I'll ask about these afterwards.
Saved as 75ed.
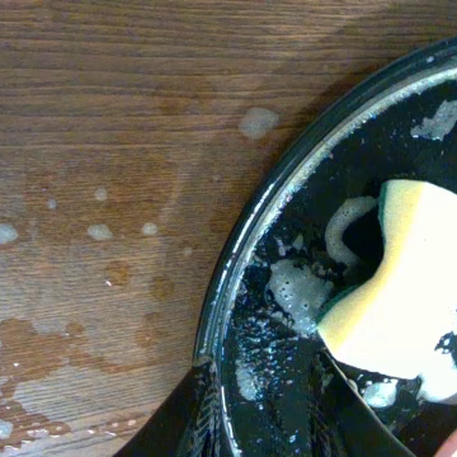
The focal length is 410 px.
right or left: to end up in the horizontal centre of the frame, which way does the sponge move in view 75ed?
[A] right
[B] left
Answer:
B
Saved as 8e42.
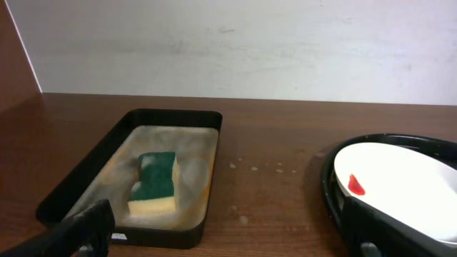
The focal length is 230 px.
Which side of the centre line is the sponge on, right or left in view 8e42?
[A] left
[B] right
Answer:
A
